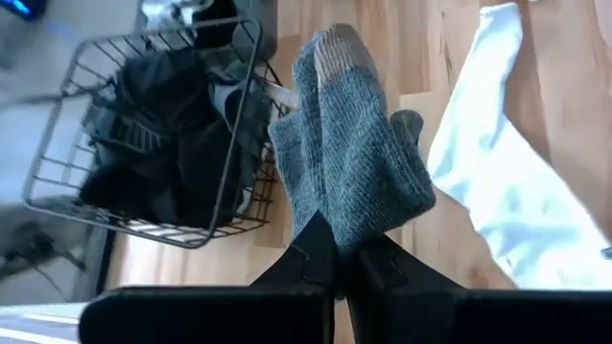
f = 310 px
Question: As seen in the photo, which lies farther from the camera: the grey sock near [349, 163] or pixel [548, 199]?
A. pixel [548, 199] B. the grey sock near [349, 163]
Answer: A.

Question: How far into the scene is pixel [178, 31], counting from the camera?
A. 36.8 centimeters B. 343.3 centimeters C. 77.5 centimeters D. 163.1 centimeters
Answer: A.

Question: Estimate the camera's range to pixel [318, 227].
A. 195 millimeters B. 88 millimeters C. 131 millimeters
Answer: B.

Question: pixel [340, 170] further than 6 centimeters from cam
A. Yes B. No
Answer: A.

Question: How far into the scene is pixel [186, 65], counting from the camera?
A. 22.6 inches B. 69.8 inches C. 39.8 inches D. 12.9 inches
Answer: D.

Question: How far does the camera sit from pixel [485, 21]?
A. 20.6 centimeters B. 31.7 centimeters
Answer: B.

